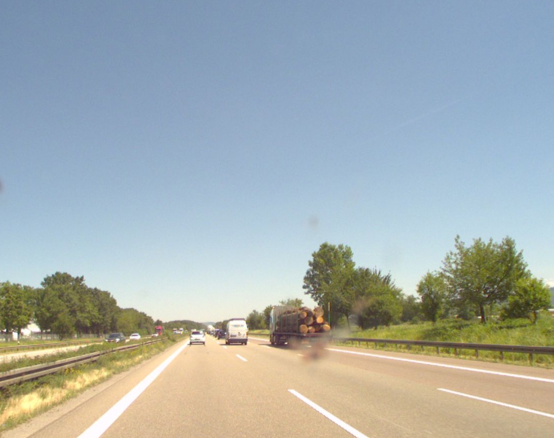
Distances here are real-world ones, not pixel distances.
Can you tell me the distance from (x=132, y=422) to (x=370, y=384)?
25.9 ft

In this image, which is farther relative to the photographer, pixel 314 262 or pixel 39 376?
pixel 314 262

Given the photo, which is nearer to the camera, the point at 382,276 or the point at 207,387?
the point at 207,387

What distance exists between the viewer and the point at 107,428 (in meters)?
6.94

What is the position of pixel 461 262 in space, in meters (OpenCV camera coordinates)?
(12.99, 3.41, 38.51)

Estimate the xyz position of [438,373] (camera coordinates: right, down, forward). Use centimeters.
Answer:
(524, 509, 1670)

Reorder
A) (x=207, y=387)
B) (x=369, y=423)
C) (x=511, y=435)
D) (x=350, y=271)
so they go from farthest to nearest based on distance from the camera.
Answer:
1. (x=350, y=271)
2. (x=207, y=387)
3. (x=369, y=423)
4. (x=511, y=435)

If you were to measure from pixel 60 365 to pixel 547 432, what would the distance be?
39.3 ft

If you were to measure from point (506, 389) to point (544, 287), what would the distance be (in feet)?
70.7

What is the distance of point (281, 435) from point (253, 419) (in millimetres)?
1305

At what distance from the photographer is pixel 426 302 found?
46.1 metres

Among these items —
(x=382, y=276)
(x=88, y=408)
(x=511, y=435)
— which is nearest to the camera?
(x=511, y=435)

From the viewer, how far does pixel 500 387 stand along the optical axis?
13.0 metres

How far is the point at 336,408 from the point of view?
29.6ft

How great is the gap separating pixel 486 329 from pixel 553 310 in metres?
3.63

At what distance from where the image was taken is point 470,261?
37055 millimetres

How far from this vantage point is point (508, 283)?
37152 mm

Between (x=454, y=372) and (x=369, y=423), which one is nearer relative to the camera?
(x=369, y=423)

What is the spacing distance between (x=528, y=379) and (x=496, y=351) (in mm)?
13406

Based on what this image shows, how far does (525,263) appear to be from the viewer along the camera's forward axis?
36790 millimetres

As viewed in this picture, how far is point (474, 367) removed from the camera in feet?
63.7

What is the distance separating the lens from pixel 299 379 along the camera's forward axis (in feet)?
47.7

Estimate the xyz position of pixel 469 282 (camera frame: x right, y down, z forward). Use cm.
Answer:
(1362, 479, 3837)
